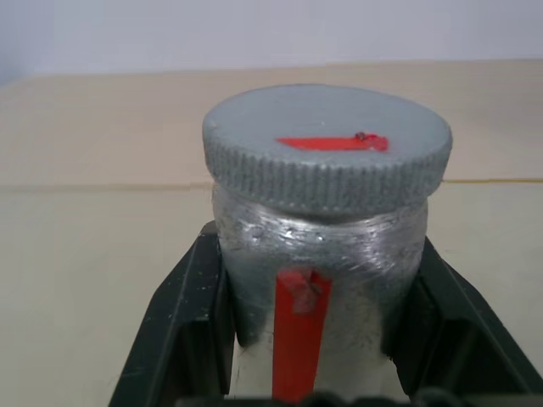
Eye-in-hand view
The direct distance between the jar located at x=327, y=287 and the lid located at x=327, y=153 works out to 1 inch.
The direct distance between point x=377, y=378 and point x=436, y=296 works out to 1 inch.
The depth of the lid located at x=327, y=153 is 2 inches.
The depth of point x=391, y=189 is 2 inches.
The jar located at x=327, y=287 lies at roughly 2 inches from the camera.
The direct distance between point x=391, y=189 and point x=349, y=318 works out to 1 inch.
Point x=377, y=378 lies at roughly 3 inches from the camera.
